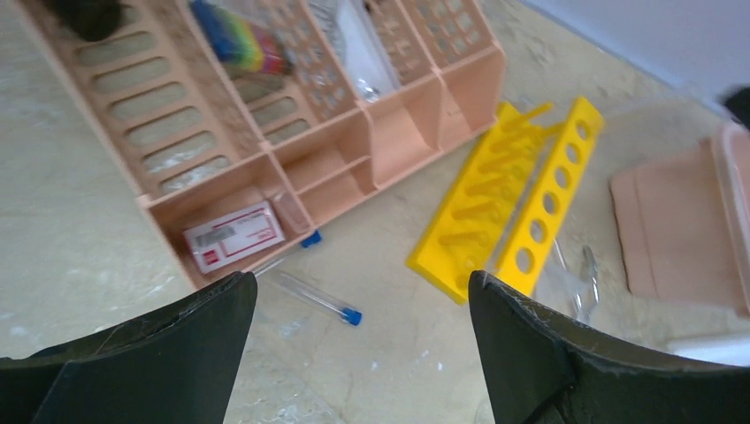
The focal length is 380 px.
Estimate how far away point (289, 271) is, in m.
0.333
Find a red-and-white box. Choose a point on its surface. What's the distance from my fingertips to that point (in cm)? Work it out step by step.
Where the fingertips would meet: at (360, 279), depth ~ 14.8 cm
Red-and-white box: at (234, 235), depth ~ 30.2 cm
Forward = object depth - fingertip depth = 30.2 - 14.8 = 15.4 cm
Right of the fingertips ~ -10.9 cm
Down from the fingertips ~ -0.9 cm
Straight-line distance = sqrt(forward**2 + right**2 + down**2) = sqrt(15.4**2 + (-10.9)**2 + (-0.9)**2) = 18.9 cm
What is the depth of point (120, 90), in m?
0.297
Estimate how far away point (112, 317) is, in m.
0.277
